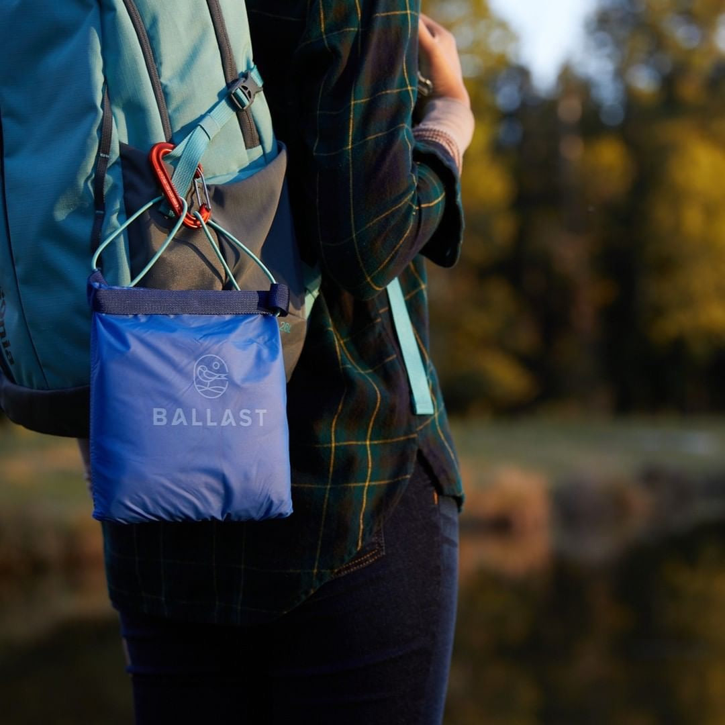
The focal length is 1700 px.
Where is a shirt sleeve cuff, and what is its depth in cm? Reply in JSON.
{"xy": [452, 205], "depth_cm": 160.3}
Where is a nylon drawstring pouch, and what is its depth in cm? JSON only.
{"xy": [187, 400], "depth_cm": 137.8}
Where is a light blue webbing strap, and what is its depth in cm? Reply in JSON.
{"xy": [210, 129], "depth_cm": 143.7}
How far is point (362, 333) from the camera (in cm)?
157.1
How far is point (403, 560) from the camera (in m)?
1.546
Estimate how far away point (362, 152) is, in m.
1.476
